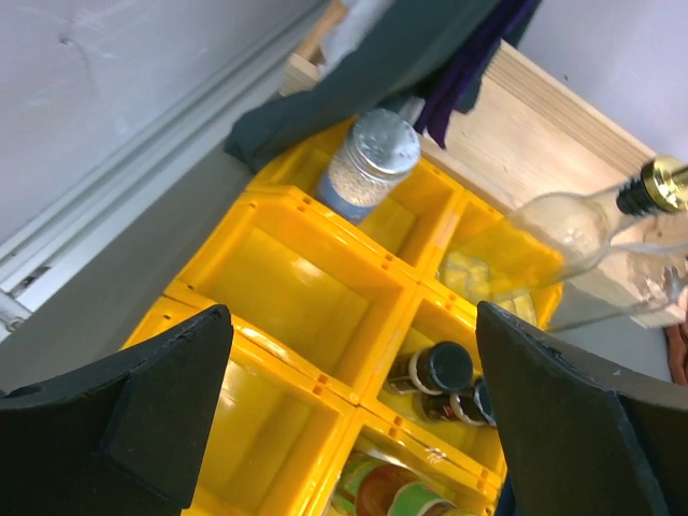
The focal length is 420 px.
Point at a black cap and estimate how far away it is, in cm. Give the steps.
Location: (449, 362)
Edge pixels: (450, 341), (450, 391)
Size in the image = 391 - 341 = 50 px
Physical size ~ 3.9 cm
Distance = focal length * physical size / size in the image = 420 * 3.9 / 50 = 32.8 cm
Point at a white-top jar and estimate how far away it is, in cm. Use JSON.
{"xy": [378, 155], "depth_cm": 31.2}
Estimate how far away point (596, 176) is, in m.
0.616
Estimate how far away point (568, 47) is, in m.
0.578
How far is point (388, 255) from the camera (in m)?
0.379
